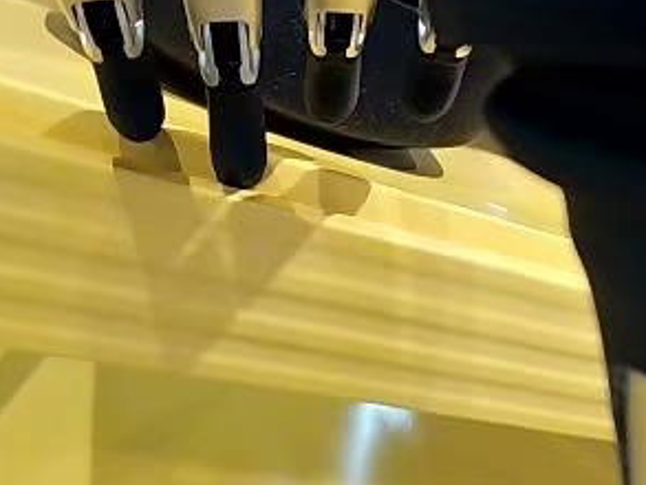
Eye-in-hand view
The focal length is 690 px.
Q1. Tell me which of point (x=126, y=309) and point (x=492, y=25) sits nearer to the lens.
A1. point (x=492, y=25)

Q2. What is the distance between the camera and point (x=442, y=214)? A rough figure will do.
A2. 0.18m

Q3. Quick one: depth of point (x=29, y=186)? A rough figure will do.
A3. 0.13m

Q4. which of point (x=505, y=369) and point (x=133, y=5) does the camera see from farther away
A4. point (x=505, y=369)

Q5. depth of point (x=120, y=117)
A rough figure will do.
A5. 0.14m

Q6. How far apart are point (x=126, y=309) and point (x=29, y=186) in real space, point to point? A rough figure will do.
A6. 0.03m

